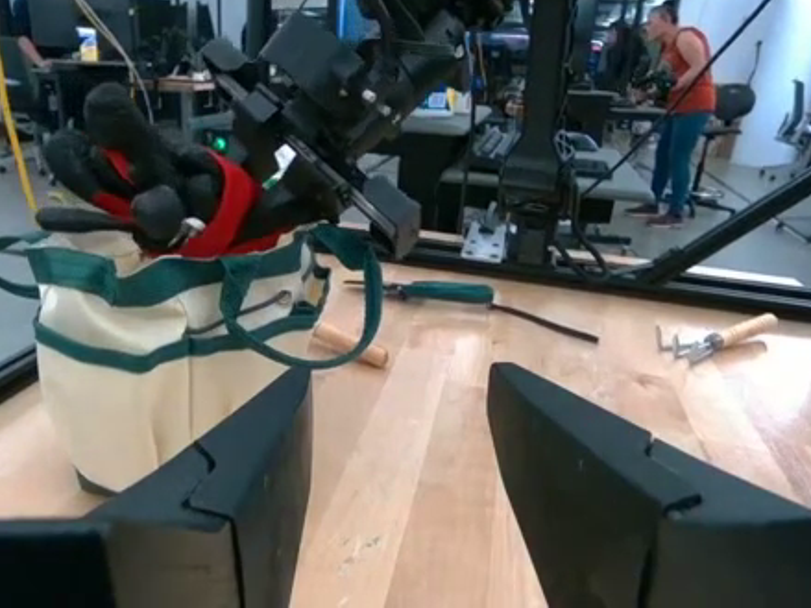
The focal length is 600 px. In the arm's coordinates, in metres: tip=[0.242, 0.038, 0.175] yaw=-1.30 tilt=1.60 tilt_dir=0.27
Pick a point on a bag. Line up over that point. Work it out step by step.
Bag: pixel (170, 331)
Spot straight below the gripper: below the image
Gap right in the image ≈ -0.098 m
Gap up in the image ≈ 0.194 m
Image right, in the arm's axes = (cos(yaw), sin(yaw)) = (cos(-1.30), sin(-1.30)) = (0.267, -0.964)
Image up, in the arm's axes = (-sin(yaw), cos(yaw)) = (0.964, 0.267)
Move = gap right · image right + gap up · image up = -0.098 · (0.267, -0.964) + 0.194 · (0.964, 0.267) = (0.161, 0.146) m
Target = tip + move = (0.242, 0.038) + (0.161, 0.146) = (0.403, 0.184) m
Length of the move = √(0.161² + 0.146²) = 0.217 m
Lined up to begin with (within 0.02 m)? 0.217 ≥ 0.02, so no
